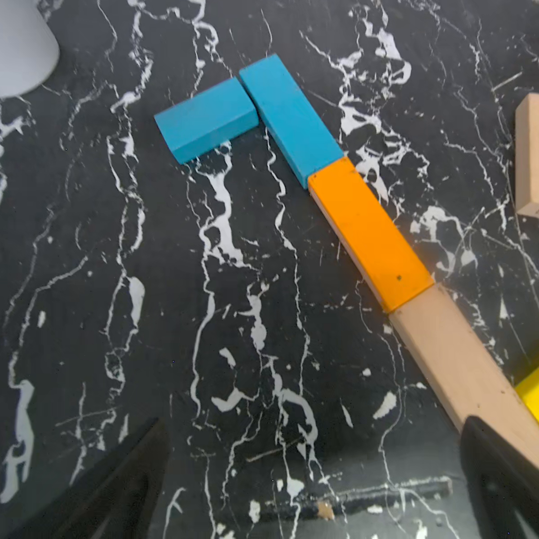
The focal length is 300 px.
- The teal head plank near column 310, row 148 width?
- Roughly 31 mm.
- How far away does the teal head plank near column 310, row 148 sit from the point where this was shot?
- 184 mm from the camera.
